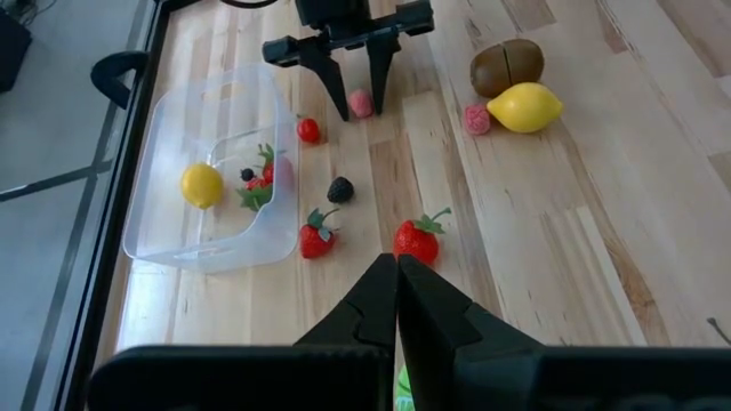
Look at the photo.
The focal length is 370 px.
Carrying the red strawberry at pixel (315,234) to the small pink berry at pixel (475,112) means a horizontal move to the right in the frame.
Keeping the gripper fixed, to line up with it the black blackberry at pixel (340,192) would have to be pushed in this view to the right.
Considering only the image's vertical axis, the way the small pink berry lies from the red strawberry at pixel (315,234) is up.
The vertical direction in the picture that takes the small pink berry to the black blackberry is down.
